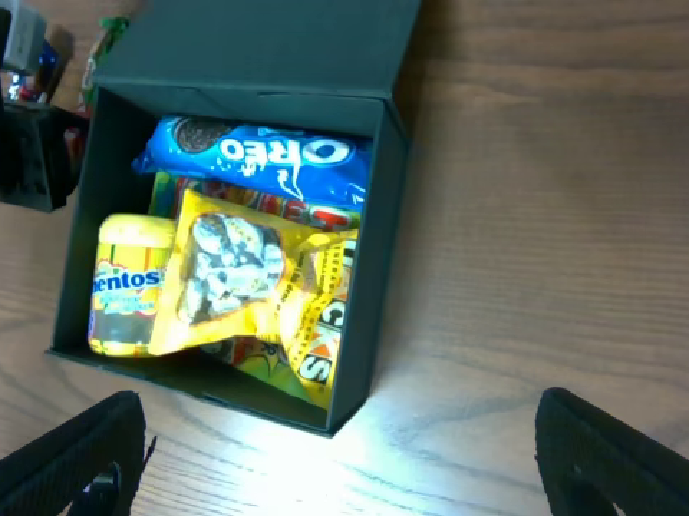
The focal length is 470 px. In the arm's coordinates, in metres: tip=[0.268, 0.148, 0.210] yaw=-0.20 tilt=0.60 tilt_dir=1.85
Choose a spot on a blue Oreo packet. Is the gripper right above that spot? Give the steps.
Blue Oreo packet: at (303, 165)
Where the gripper would land: (435, 339)
Gap right in the image ~ -0.076 m
Gap up in the image ~ 0.109 m
Image right, in the arm's axes = (cos(yaw), sin(yaw)) = (cos(-0.20), sin(-0.20)) = (0.980, -0.199)
Image up, in the arm's axes = (-sin(yaw), cos(yaw)) = (0.199, 0.980)
Move = gap right * image right + gap up * image up = -0.076 * (0.980, -0.199) + 0.109 * (0.199, 0.980) = (-0.053, 0.122) m
New position = tip + move = (0.268, 0.148) + (-0.053, 0.122) = (0.215, 0.270) m
Length of the move = sqrt((-0.053)**2 + 0.122**2) = 0.133 m
Lined up (within 0.02 m)? 0.133 >= 0.02, so no
